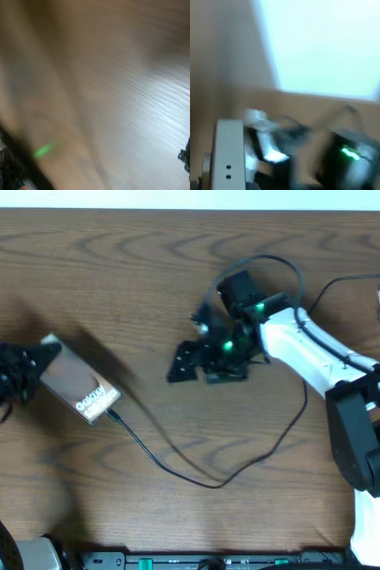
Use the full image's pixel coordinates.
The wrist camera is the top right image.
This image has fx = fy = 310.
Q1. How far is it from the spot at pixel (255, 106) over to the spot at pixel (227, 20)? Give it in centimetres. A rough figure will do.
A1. ~40 centimetres

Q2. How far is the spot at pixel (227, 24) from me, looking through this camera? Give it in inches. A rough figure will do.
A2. ~22 inches

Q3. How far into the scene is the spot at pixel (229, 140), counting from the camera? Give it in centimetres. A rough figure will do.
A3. ~10 centimetres

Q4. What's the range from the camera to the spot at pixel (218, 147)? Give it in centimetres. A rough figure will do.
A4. ~9 centimetres

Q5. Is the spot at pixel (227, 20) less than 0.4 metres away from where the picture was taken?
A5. no

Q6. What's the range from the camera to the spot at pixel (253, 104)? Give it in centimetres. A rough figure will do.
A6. ~88 centimetres

